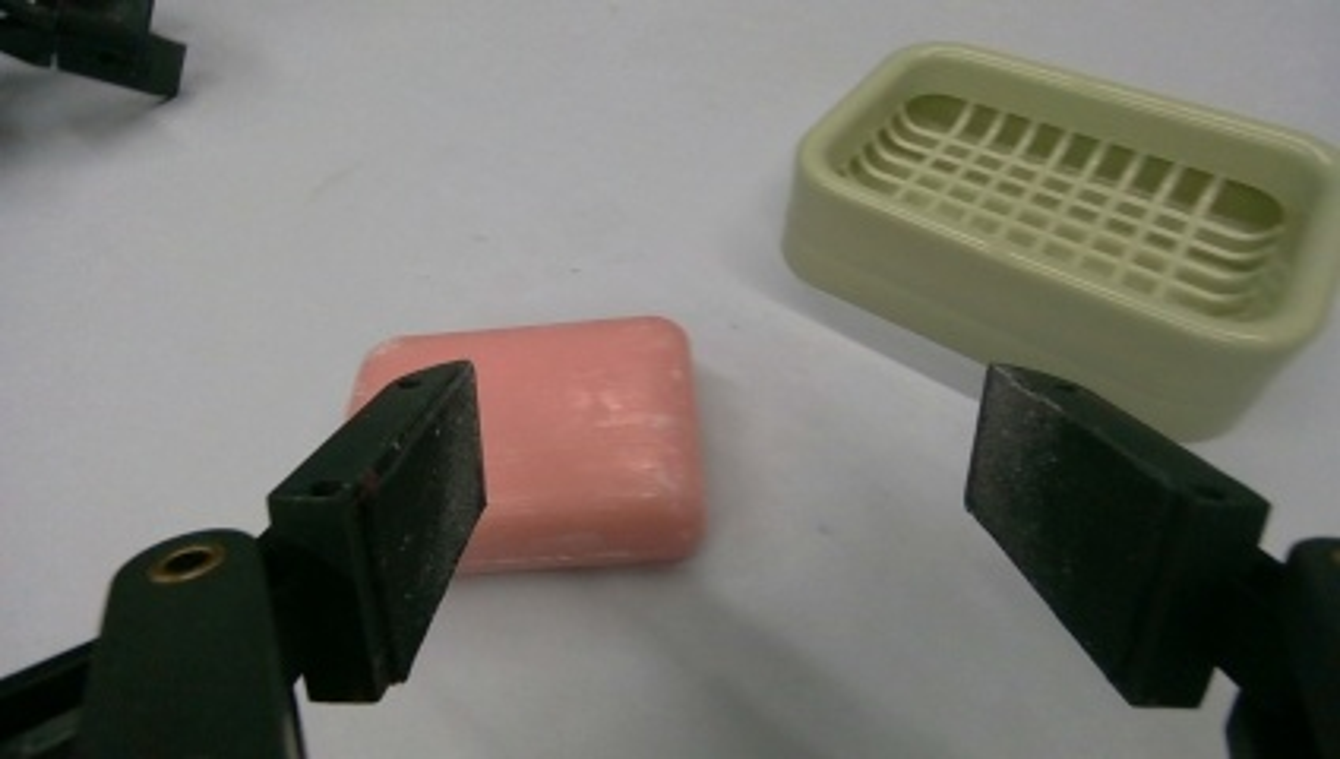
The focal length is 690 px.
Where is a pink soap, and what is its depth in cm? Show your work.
Location: (589, 419)
Endpoints: (517, 330), (537, 567)
Apparent size = sqrt((537 - 517)**2 + (567 - 330)**2) = 238 px
True size ~ 5.3 cm
Distance = focal length * true size / apparent size = 690 * 5.3 / 238 = 15.4 cm
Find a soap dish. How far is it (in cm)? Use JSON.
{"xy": [1076, 222], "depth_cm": 18.3}
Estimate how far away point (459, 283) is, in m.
0.21
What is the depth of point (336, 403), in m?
0.18
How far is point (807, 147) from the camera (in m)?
0.18
